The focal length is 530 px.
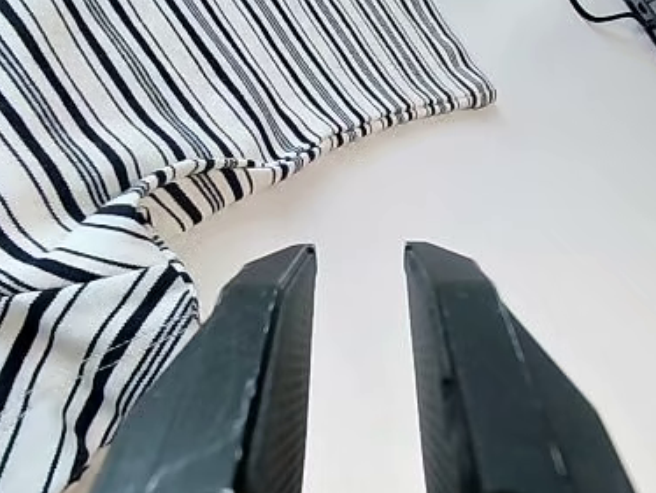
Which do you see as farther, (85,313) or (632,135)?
(632,135)

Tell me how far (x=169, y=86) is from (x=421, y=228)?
4.61 inches

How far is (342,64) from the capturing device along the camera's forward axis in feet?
0.82

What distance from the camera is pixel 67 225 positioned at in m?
0.16

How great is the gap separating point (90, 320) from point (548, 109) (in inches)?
11.80

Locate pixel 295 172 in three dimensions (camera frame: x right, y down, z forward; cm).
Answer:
(-1.3, -2.9, 20.9)

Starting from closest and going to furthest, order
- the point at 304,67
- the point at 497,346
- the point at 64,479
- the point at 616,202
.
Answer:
the point at 497,346, the point at 64,479, the point at 304,67, the point at 616,202

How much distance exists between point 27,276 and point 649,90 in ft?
1.65

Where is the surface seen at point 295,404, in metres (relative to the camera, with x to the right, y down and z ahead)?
(-0.004, 0.022, 0.077)

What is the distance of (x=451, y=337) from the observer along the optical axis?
66 millimetres

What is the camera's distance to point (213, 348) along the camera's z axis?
0.07 metres

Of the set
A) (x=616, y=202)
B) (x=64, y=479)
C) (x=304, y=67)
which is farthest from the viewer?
(x=616, y=202)

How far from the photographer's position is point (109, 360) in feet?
0.46

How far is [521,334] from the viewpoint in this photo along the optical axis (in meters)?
0.07

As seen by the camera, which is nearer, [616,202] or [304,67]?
[304,67]

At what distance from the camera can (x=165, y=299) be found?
6.03 inches

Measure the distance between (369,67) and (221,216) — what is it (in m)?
0.12

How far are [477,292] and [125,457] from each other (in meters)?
0.05

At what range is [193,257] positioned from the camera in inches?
6.74

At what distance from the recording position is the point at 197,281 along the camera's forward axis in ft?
0.55

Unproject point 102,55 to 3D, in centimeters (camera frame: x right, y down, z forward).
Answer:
(-7.9, -6.7, 19.1)

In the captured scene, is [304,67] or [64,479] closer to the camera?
[64,479]

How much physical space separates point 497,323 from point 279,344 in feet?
0.09
